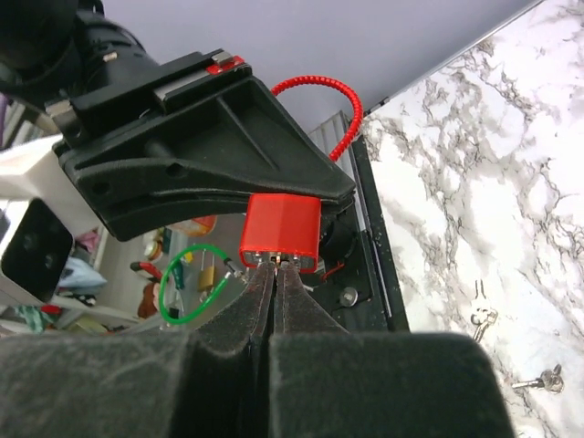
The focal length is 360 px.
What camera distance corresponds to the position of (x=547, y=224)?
397 mm

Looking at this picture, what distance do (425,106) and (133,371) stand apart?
0.63 meters

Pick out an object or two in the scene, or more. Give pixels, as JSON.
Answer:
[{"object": "red cable shackle", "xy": [354, 101]}]

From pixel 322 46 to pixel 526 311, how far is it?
495mm

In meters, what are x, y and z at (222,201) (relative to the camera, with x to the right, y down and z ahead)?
(-0.035, -0.010, 0.176)

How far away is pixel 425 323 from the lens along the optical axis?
0.45 m

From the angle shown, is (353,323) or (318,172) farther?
(353,323)

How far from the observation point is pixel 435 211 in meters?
0.49

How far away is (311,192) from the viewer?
162mm

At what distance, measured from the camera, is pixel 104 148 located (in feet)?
0.50

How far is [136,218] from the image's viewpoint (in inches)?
6.94

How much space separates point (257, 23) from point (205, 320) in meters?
0.57

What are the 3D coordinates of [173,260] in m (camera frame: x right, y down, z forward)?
(-0.292, 0.096, 0.866)

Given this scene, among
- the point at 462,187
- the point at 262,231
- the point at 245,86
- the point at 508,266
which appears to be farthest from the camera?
the point at 462,187

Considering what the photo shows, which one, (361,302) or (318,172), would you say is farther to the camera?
(361,302)

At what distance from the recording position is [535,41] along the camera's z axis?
0.49 metres

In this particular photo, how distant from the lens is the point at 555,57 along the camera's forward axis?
465mm

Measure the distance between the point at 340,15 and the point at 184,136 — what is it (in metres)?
0.50
